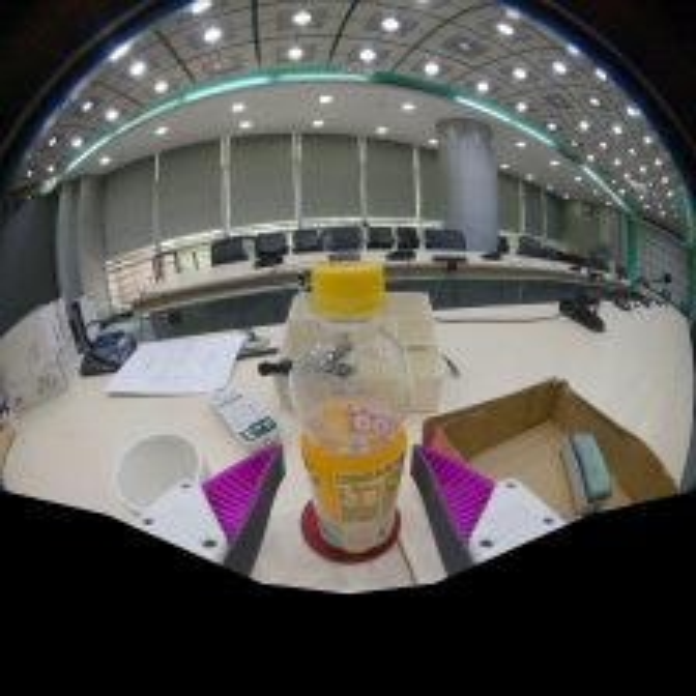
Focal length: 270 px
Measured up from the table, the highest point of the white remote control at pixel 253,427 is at 25 mm.
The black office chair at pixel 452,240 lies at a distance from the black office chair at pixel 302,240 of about 2692 mm.
